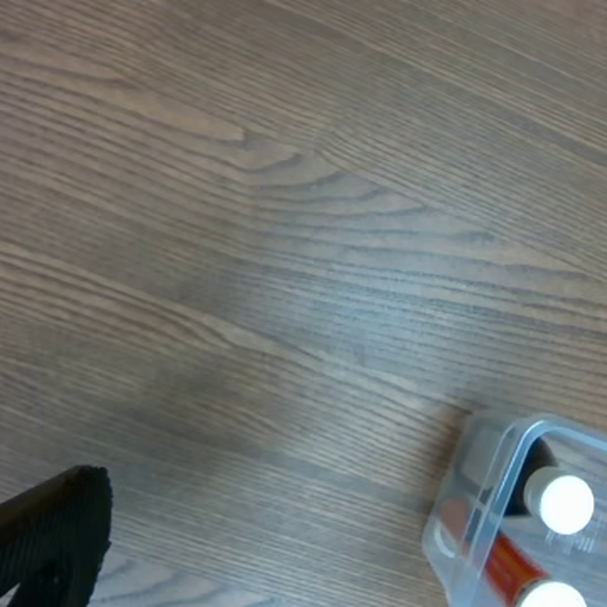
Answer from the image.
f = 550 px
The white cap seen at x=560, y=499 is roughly 3.5 cm across.
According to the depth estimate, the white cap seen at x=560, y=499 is 27.5 cm from the camera.
